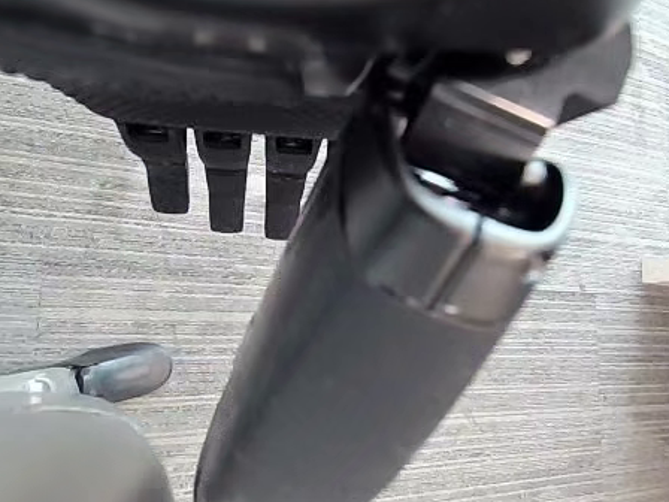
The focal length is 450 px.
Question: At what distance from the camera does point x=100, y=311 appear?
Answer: About 59.0 cm

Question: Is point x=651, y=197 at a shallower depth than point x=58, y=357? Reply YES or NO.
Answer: NO

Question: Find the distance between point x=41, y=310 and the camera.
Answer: About 56.5 cm

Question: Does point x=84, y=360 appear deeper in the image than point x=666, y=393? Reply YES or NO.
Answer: NO

